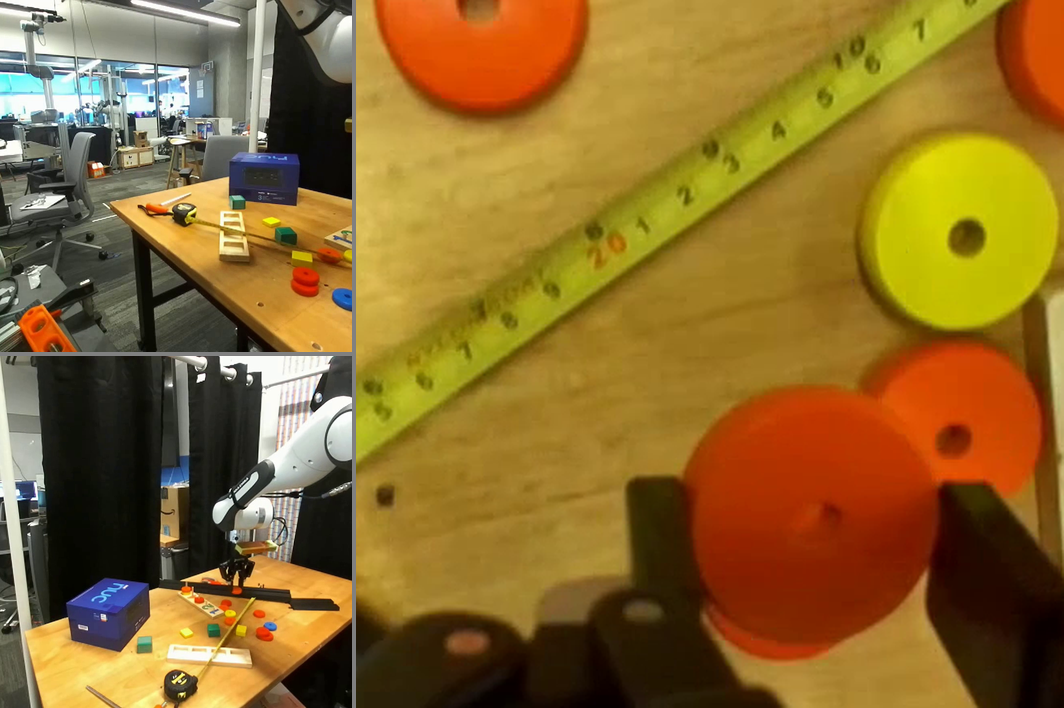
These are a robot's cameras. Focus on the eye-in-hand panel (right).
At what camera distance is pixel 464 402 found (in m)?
0.230

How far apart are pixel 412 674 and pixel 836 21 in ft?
0.505

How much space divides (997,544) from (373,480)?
13.1cm

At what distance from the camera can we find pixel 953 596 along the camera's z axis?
0.535 feet

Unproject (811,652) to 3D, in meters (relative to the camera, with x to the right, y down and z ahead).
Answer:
(0.016, 0.047, 0.187)

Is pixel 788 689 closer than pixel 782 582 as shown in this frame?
No

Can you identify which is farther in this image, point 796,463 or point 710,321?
point 710,321

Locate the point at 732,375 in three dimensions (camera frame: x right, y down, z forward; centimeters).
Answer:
(0.4, 0.4, 23.7)

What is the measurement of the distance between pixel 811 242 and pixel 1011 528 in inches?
3.65

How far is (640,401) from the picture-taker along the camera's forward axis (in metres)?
0.235

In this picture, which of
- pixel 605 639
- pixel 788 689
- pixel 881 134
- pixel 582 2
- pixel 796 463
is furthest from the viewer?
pixel 788 689

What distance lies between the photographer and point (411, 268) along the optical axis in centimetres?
22.1

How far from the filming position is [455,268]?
0.730 feet

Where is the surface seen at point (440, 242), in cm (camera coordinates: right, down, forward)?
(-5.1, -2.1, 22.1)

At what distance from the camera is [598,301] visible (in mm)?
229

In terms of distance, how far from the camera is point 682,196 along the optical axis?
217 millimetres

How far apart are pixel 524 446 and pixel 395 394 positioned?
1.12 inches

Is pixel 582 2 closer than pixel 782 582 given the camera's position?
No

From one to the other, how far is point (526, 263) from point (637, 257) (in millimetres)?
21

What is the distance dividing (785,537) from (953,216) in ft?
0.276

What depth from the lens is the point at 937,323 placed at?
22.9cm

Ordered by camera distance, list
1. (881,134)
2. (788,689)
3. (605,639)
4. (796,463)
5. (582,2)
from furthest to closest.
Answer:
(788,689) > (881,134) > (582,2) > (796,463) > (605,639)

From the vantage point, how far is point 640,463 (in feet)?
0.782
